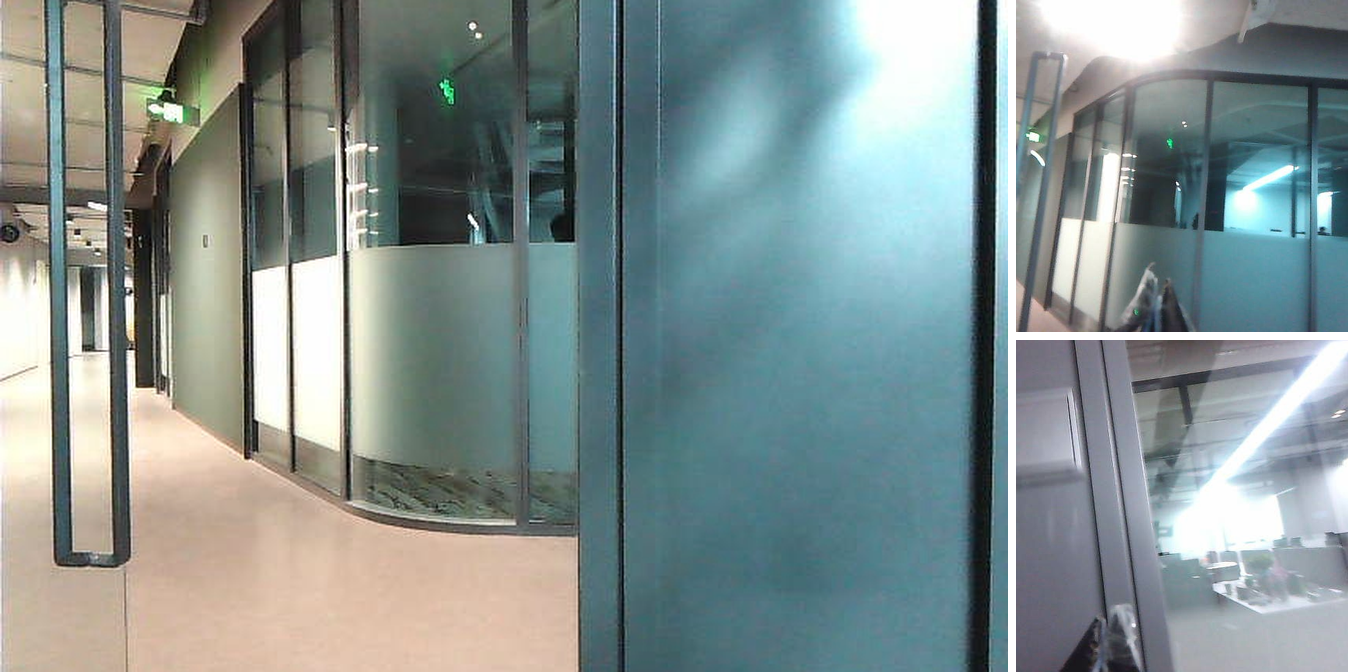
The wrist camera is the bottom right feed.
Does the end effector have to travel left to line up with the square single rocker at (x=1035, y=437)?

Yes

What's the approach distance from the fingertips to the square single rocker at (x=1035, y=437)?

Approximately 0.277 meters

